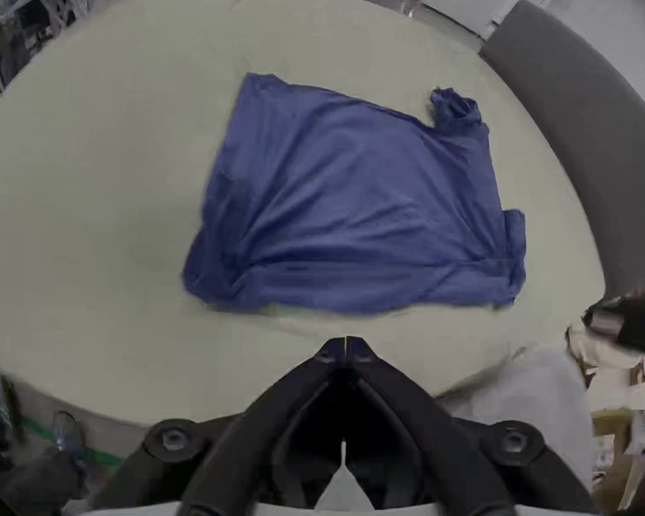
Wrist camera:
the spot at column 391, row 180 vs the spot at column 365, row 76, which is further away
Of the pair the spot at column 391, row 180 and the spot at column 365, row 76, the one farther out is the spot at column 365, row 76.
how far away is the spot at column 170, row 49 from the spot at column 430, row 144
The actual distance between the spot at column 430, row 144 and the spot at column 170, row 49 is close to 20.2 inches.
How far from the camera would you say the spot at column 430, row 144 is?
From the lens, the spot at column 430, row 144 is about 13.7 inches away.
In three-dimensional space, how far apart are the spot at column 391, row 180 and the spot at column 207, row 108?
The vector from the spot at column 391, row 180 to the spot at column 207, row 108 has a length of 10.5 inches.
